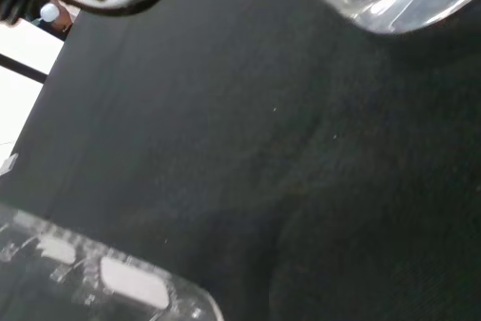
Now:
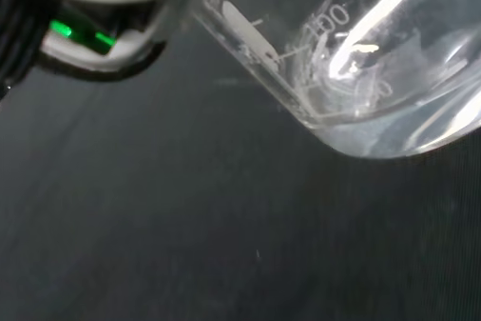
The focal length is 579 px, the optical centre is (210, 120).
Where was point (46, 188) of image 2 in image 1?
[107, 104]
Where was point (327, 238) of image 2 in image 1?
[329, 86]
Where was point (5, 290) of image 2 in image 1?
[85, 193]
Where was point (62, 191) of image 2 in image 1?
[119, 104]
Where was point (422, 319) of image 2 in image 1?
[405, 133]
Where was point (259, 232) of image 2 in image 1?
[275, 96]
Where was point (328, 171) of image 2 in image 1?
[330, 27]
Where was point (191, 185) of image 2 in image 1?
[220, 70]
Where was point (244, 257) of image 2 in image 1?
[264, 120]
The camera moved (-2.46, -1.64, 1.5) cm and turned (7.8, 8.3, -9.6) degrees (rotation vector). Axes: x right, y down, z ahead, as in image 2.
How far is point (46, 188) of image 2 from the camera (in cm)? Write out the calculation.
In image 1: (107, 104)
Lens distortion: small
Without the rotation = (107, 104) rotated by (-7.8, -8.3, 9.6) degrees = (15, 159)
Shift in x = 15 - 46 = -31 px
Pixels from centre = 15 - 210 = -195 px
Depth = (focal length × move right - pixels from centre × move ahead) / shift = (579 × (-2.46) - (-195) × 1.5) / (-31) = (-1424.34 - (-292.5)) / (-31) = -1131.84 / (-31) = 36.5 cm
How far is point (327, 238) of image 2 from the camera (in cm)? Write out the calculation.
In image 1: (329, 86)
Lens distortion: small
Without the rotation = (329, 86) rotated by (-7.8, -8.3, 9.6) degrees = (241, 178)
Shift in x = 241 - 327 = -86 px
Pixels from centre = 241 - 210 = 31 px
Depth = (focal length × move right - pixels from centre × move ahead) / shift = (579 × (-2.46) - 31 × 1.5) / (-86) = (-1424.34 - 46.5) / (-86) = -1470.84 / (-86) = 17.1 cm
